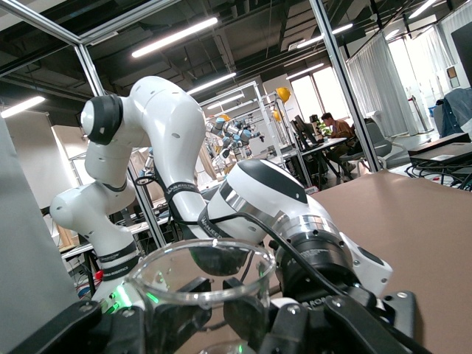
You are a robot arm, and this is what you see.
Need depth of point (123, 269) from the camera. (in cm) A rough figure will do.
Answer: That's 81 centimetres.
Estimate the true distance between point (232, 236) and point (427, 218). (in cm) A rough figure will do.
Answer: It's about 60 centimetres.
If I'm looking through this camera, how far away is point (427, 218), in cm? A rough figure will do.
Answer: It's about 72 centimetres away.
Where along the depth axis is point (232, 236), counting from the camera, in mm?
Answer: 380 millimetres from the camera.
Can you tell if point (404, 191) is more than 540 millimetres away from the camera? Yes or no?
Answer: yes
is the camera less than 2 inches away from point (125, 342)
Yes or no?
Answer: no
